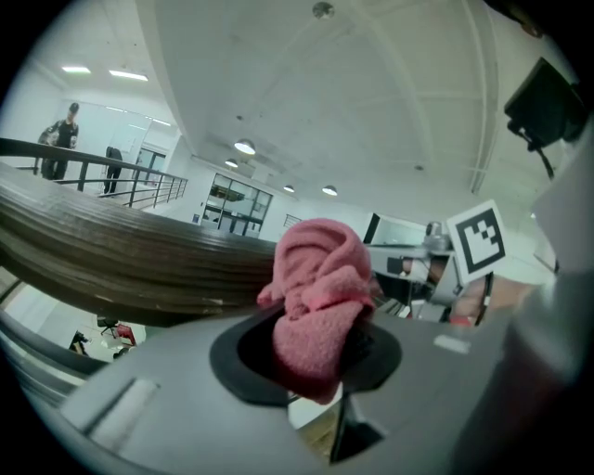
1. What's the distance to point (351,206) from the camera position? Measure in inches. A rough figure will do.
It's 215 inches away.
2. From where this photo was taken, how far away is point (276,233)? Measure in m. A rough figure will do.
8.82 metres.
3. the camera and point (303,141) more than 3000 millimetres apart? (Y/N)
Y.
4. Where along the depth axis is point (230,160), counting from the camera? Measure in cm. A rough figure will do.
Close to 483 centimetres.
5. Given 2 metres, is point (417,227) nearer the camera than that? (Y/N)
N.
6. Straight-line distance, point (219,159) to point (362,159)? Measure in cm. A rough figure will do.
Just about 619 centimetres.
